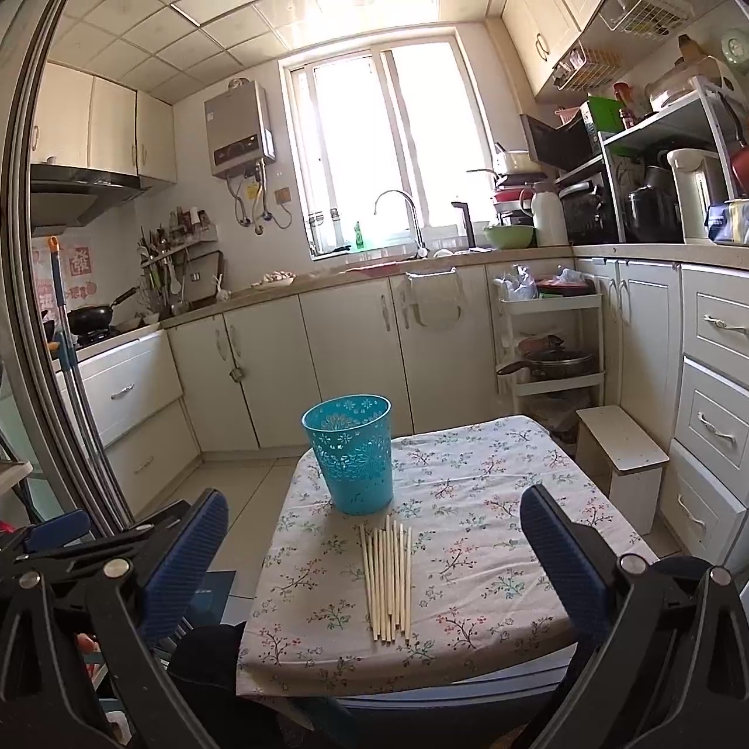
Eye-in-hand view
How wide is the basket at (356, 465) where the fingers would close on it?
A: 11.0 centimeters
B: 17.6 centimeters
=> A: 11.0 centimeters
Distance from camera: which is greater, the floral cloth or the basket at (356, 465)?
A: the floral cloth
B: the basket
=> B: the basket
What's the real length of the basket at (356, 465), longest dimension?
A: 19.4 centimeters
B: 9.4 centimeters
=> A: 19.4 centimeters
